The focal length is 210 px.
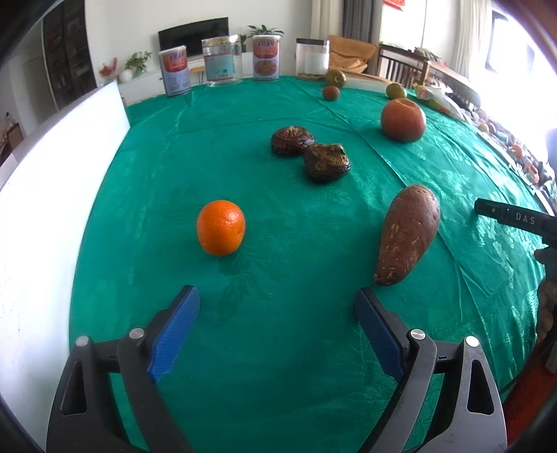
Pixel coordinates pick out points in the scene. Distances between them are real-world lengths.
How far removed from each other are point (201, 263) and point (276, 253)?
0.159 ft

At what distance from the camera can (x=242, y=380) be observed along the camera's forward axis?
0.291ft

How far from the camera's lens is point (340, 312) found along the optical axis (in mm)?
112

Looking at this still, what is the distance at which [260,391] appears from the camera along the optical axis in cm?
8.5

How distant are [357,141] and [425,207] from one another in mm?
148

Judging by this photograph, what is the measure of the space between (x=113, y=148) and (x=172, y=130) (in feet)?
0.302

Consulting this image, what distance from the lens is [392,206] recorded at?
0.127 m

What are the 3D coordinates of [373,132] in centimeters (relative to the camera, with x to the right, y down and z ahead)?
(13.3, -13.4, 25.2)

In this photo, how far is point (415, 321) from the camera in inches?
4.10

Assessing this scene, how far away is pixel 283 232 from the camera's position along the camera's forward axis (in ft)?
0.480

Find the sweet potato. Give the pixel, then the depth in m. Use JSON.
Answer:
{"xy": [407, 233], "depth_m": 0.109}

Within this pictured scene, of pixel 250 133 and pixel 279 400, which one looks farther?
pixel 250 133

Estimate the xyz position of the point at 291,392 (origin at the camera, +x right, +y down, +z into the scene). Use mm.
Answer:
(8, 81, 85)

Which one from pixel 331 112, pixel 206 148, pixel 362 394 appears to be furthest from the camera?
pixel 331 112

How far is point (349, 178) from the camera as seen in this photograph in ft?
0.604

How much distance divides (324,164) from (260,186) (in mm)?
55

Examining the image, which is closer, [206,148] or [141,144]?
[206,148]

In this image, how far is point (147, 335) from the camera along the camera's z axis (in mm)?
67
